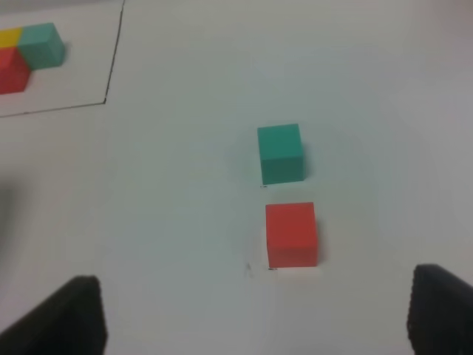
- the teal cube at (x=281, y=153) distance (gripper tips): 28.1 centimeters
